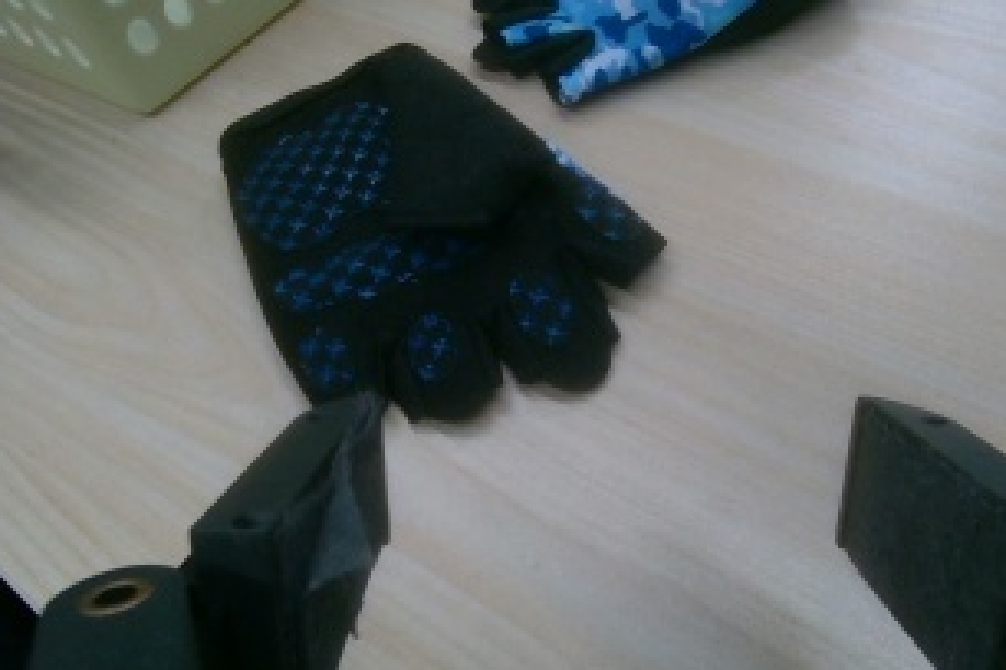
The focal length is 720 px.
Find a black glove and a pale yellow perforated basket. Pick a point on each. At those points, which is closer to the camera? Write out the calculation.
Black glove: at (429, 231), depth ≈ 17.6 cm
Pale yellow perforated basket: at (126, 47), depth ≈ 21.4 cm
Compare the depths: 17.6 < 21.4
Closer: black glove
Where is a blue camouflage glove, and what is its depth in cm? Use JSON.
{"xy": [590, 41], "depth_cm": 20.9}
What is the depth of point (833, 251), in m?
0.171
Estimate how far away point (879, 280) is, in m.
0.165
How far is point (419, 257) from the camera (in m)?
0.174
